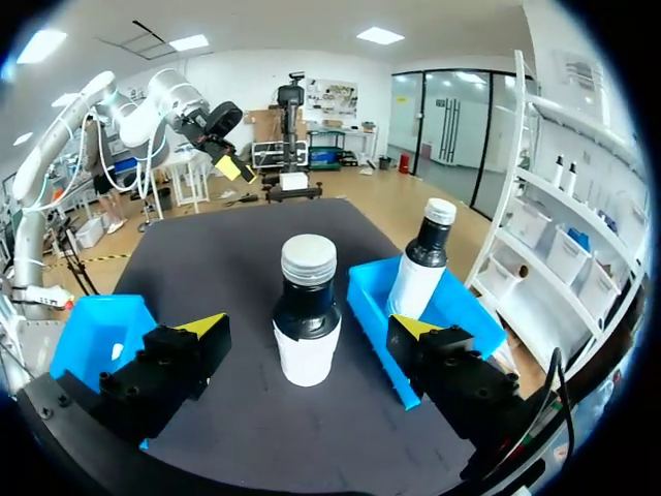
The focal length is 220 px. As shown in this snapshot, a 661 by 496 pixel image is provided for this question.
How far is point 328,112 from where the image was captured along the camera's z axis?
385.2cm

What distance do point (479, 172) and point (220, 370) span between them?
3647 millimetres

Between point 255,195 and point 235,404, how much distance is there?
2.71 metres

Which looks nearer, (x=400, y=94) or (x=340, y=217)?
(x=340, y=217)

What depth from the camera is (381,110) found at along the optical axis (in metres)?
4.08

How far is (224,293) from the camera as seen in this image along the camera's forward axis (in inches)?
14.27

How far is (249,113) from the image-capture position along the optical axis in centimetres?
331.0

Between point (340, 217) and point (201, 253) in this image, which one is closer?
point (201, 253)

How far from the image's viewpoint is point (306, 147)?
3452 mm

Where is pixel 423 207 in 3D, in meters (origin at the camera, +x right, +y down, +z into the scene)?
(1.432, -0.471, 2.702)

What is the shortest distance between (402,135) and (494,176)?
2288 millimetres

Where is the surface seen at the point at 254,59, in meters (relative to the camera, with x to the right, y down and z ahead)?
(-1.181, -3.382, 2.859)

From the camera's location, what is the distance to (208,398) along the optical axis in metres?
0.20

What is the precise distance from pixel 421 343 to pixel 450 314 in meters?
0.32

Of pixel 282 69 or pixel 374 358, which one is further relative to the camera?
pixel 282 69

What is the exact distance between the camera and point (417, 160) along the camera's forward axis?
3787 mm

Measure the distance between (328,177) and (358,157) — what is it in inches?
49.14

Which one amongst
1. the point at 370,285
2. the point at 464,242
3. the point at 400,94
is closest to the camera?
the point at 370,285

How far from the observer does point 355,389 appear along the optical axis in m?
0.23

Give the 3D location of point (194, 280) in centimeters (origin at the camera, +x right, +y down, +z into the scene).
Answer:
(-24.6, 7.7, 38.1)

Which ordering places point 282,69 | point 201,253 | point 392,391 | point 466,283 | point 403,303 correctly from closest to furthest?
1. point 392,391
2. point 403,303
3. point 201,253
4. point 466,283
5. point 282,69

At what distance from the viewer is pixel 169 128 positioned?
2976mm

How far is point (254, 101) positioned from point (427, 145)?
3319mm
